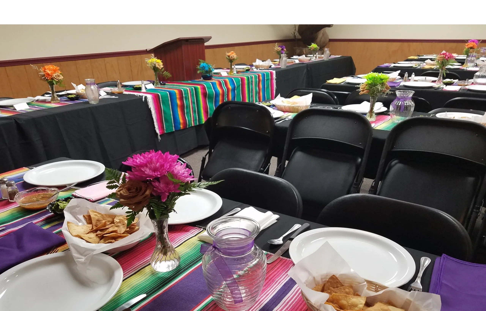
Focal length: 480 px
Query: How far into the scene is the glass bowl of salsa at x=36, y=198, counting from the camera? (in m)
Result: approx. 1.321 m
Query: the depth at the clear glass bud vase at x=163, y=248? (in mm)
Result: approx. 1037 mm
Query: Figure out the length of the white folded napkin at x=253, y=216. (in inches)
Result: approx. 8.3 in
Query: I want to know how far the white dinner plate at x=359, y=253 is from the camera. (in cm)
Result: approx. 108.6 cm
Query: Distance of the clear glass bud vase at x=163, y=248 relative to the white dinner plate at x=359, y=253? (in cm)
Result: approx. 43.5 cm
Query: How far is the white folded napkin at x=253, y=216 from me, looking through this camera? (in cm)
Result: approx. 121.1 cm
